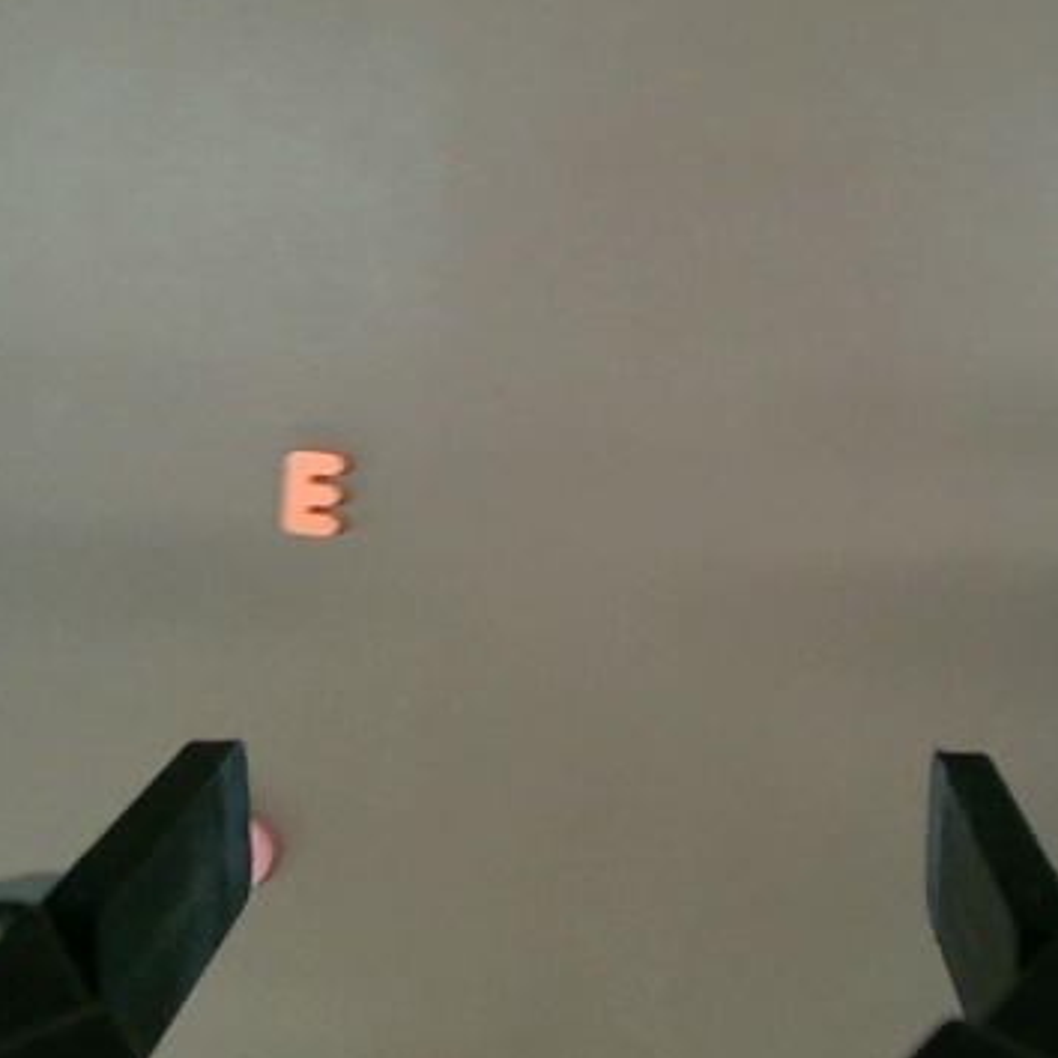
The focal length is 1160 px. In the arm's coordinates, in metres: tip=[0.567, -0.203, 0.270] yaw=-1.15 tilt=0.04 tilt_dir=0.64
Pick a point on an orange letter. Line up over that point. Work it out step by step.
Orange letter: at (312, 491)
Spot straight below the gripper: (645, 497)
Gap right in the picture ≈ -0.125 m
Gap up in the picture ≈ 0.005 m
Picture right, in the arm's axes = (cos(yaw), sin(yaw)) = (cos(-1.15), sin(-1.15)) = (0.408, -0.913)
Picture up, in the arm's axes = (-sin(yaw), cos(yaw)) = (0.913, 0.408)
Move = gap right · picture right + gap up · picture up = -0.125 · (0.408, -0.913) + 0.005 · (0.913, 0.408) = (-0.046, 0.116) m
Goal = tip + move = (0.567, -0.203) + (-0.046, 0.116) = (0.521, -0.087) m
Length of the move = √((-0.046)² + 0.116²) = 0.125 m
Lined up before moving (within 0.02 m)? 0.125 ≥ 0.02, so no
